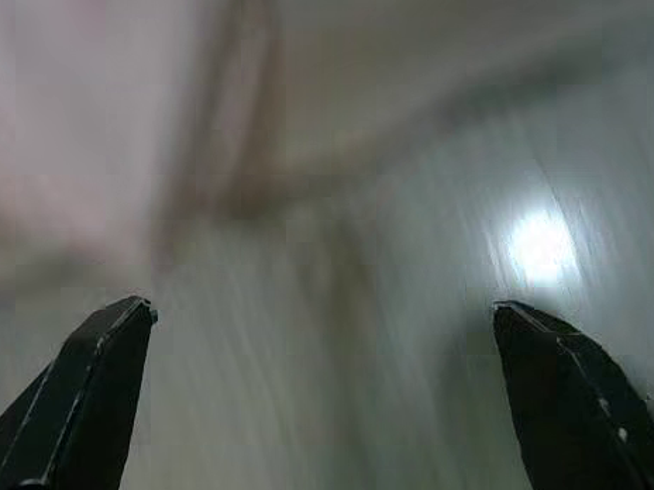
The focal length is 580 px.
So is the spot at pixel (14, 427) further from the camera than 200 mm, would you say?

No.

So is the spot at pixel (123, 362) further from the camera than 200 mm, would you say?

No.

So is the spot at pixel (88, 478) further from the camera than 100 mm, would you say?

No.

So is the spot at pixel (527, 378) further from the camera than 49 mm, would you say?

Yes.

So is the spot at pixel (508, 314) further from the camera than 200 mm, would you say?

No.

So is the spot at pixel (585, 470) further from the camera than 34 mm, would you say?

Yes.

